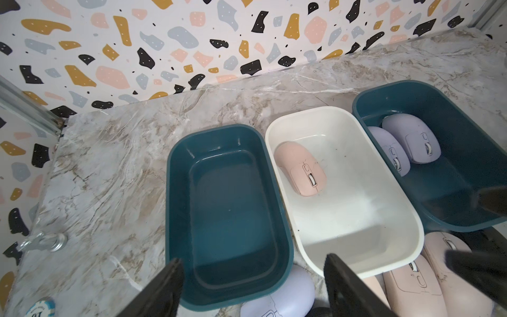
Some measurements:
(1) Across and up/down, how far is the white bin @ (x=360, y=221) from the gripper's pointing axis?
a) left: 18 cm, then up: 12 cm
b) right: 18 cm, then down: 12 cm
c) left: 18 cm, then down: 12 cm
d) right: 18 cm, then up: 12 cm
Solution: b)
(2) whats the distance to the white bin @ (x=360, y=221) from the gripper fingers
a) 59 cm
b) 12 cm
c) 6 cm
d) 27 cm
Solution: d)
